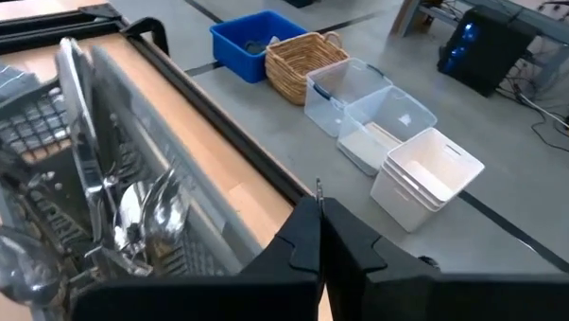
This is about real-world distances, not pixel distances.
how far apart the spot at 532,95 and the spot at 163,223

Around 3.07 meters.

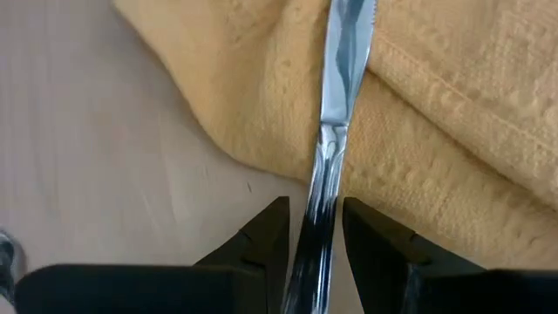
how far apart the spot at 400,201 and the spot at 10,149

Around 0.17 meters.

